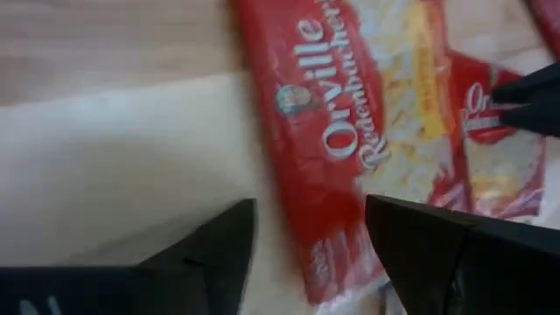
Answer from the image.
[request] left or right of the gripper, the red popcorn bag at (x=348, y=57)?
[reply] right
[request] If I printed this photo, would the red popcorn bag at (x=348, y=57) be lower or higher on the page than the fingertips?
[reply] higher
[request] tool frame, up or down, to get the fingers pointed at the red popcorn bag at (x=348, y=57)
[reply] up
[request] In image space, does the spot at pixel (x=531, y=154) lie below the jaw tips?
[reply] no
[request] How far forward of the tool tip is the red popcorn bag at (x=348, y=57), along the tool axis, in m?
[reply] about 0.031 meters
